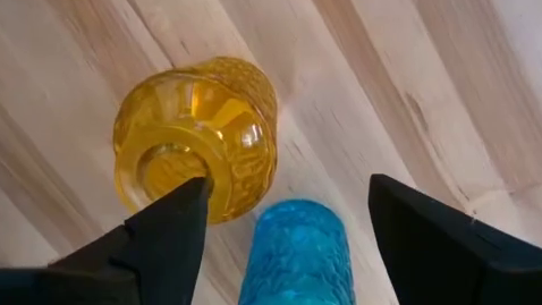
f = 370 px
Query: Work out how far the gripper fingertips are from the yellow vase near (196, 140). Reply in plain English.
Result: The Euclidean distance from the gripper fingertips to the yellow vase near (196, 140) is 40 mm.
Query: to point at the teal vase near (297, 263) how must the gripper move in left right and up down
Reply in plain English.
Result: The end effector points straight at the teal vase near (297, 263) after shifting 11 mm right and 76 mm down.
Query: Would the teal vase near (297, 263) remain out ahead of the end effector after it moves 40 mm forward? Return a boolean.
Result: true
